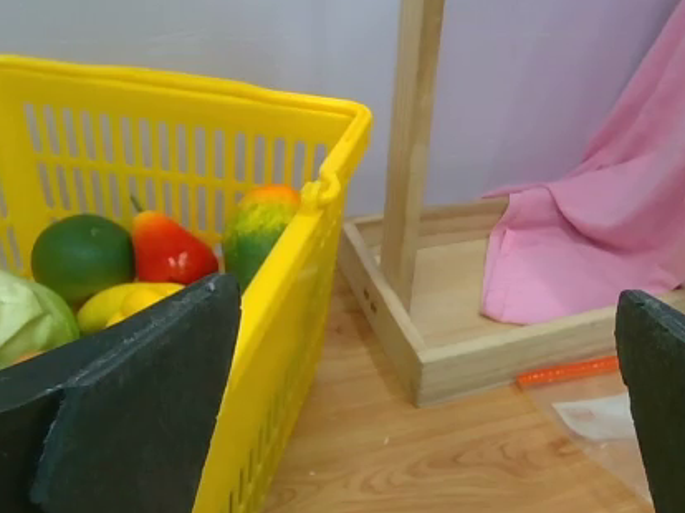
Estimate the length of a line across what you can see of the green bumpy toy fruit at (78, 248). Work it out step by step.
Physical size ~ 6.4 cm
Opposite edges: (65, 219), (98, 292)
Size in the image = sqrt((98 - 65)**2 + (292 - 219)**2) = 80 px
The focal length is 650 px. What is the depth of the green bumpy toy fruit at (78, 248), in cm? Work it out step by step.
Depth = focal length * physical size / size in the image = 650 * 6.4 / 80 = 52.0 cm
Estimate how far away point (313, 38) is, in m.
0.659
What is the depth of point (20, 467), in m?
0.071
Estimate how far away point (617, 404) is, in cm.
57.1
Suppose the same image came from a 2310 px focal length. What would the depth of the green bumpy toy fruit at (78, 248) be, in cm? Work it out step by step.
Depth = focal length * physical size / size in the image = 2310 * 6.4 / 80 = 184.8 cm
